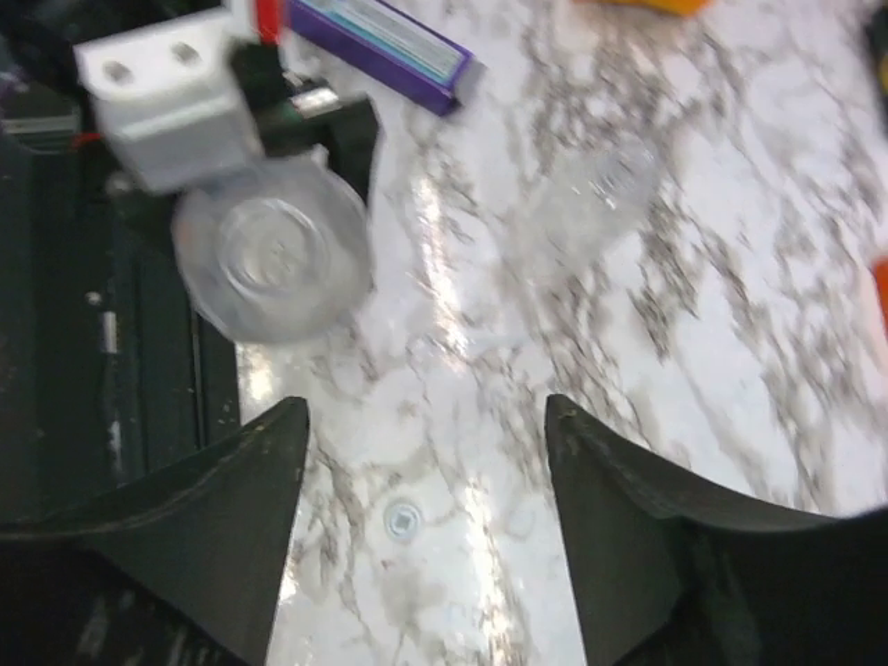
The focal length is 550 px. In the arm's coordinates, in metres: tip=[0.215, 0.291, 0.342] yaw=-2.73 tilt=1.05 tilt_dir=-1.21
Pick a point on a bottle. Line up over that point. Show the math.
Bottle: at (269, 236)
Going straight down, the gripper lands at: (403, 426)
Offset right in the picture ≈ -0.049 m
Offset up in the picture ≈ 0.056 m
Picture right, in the arm's axes = (cos(yaw), sin(yaw)) = (cos(-2.73), sin(-2.73)) = (-0.916, -0.400)
Picture up, in the arm's axes = (-sin(yaw), cos(yaw)) = (0.400, -0.916)
Move = offset right × picture right + offset up × picture up = -0.049 × (-0.916, -0.400) + 0.056 × (0.400, -0.916) = (0.067, -0.032) m
Target = tip + move = (0.215, 0.291) + (0.067, -0.032) = (0.282, 0.259) m
Length of the move = √(0.067² + (-0.032)²) = 0.074 m
Lined up before the move (within 0.02 m)? 0.074 ≥ 0.02, so no
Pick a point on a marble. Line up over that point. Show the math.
Marble: at (716, 339)
Going straight down, the gripper lands at: (403, 426)
Offset right in the picture ≈ 0.291 m
Offset up in the picture ≈ 0.079 m
Picture right, in the arm's axes = (cos(yaw), sin(yaw)) = (cos(-2.73), sin(-2.73)) = (-0.916, -0.400)
Picture up, in the arm's axes = (-sin(yaw), cos(yaw)) = (0.400, -0.916)
Move = offset right × picture right + offset up × picture up = 0.291 × (-0.916, -0.400) + 0.079 × (0.400, -0.916) = (-0.235, -0.189) m
Target = tip + move = (0.215, 0.291) + (-0.235, -0.189) = (-0.020, 0.102) m
Length of the move = √((-0.235)² + (-0.189)²) = 0.302 m
Lined up before the move (within 0.02 m)? 0.302 ≥ 0.02, so no
